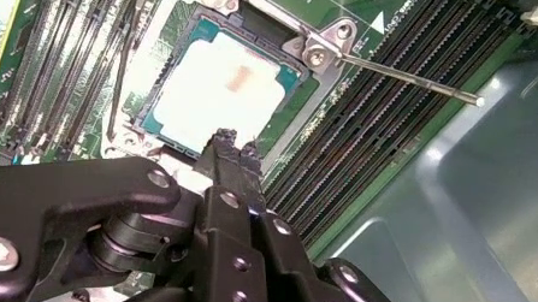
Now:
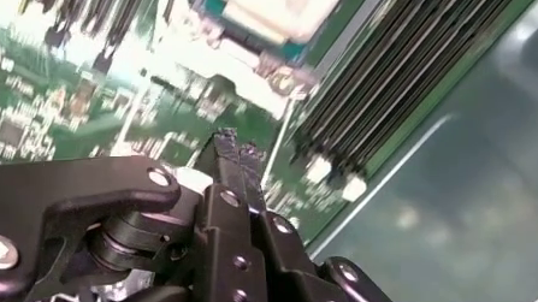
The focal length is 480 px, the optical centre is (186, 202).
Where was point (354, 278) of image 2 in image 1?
on the gripper
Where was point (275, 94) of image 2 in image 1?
hidden
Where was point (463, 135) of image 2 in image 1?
[385, 241]
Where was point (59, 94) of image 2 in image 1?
hidden
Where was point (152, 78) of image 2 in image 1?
hidden
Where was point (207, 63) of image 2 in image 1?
hidden
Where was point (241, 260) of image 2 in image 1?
on the gripper
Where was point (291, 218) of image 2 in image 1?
hidden
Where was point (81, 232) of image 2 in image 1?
on the gripper
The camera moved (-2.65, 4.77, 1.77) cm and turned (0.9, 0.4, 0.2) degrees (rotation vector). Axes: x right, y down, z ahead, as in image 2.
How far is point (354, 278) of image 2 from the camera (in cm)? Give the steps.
Match in image 1: it moves with the camera, so can't triangulate
Estimated depth ≈ 11.6 cm
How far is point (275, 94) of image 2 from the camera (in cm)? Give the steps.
Match in image 1: hidden, so can't triangulate
Estimated depth ≈ 20.7 cm
